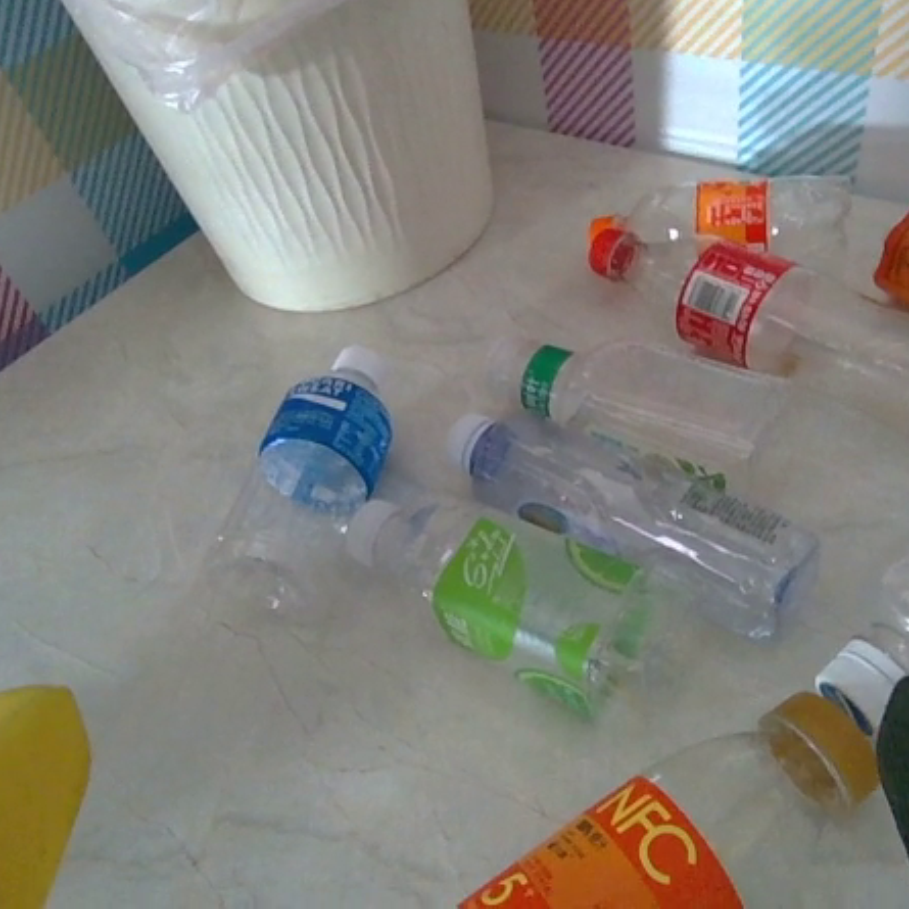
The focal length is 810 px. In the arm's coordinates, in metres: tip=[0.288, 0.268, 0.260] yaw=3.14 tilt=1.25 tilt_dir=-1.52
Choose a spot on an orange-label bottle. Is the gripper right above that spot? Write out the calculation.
Orange-label bottle: pixel (632, 852)
Spot straight below the gripper: below the image
Error right in the image ≈ 0.014 m
Error up in the image ≈ 0.041 m
Image right, in the arm's axes = (cos(yaw), sin(yaw)) = (cos(3.14), sin(3.14)) = (-1.000, 0.002)
Image up, in the arm's axes = (-sin(yaw), cos(yaw)) = (-0.002, -1.000)
Move = error right * image right + error up * image up = 0.014 * (-1.000, 0.002) + 0.041 * (-0.002, -1.000) = (-0.014, -0.041) m
Target = tip + move = (0.288, 0.268) + (-0.014, -0.041) = (0.274, 0.227) m
Length of the move = sqrt((-0.014)^2 + (-0.041)^2) = 0.043 m
Lined up (within 0.02 m)? 0.043 >= 0.02, so no
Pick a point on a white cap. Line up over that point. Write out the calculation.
White cap: pixel (863, 675)
Spot straight below the gripper: below the image
Error right in the image ≈ 0.106 m
Error up in the image ≈ 0.102 m
Image right, in the arm's axes = (cos(yaw), sin(yaw)) = (cos(3.14), sin(3.14)) = (-1.000, 0.002)
Image up, in the arm's axes = (-sin(yaw), cos(yaw)) = (-0.002, -1.000)
Move = error right * image right + error up * image up = 0.106 * (-1.000, 0.002) + 0.102 * (-0.002, -1.000) = (-0.106, -0.102) m
Target = tip + move = (0.288, 0.268) + (-0.106, -0.102) = (0.182, 0.166) m
Length of the move = sqrt((-0.106)^2 + (-0.102)^2) = 0.147 m
Lined up before the move (within 0.02 m)? 0.147 >= 0.02, so no
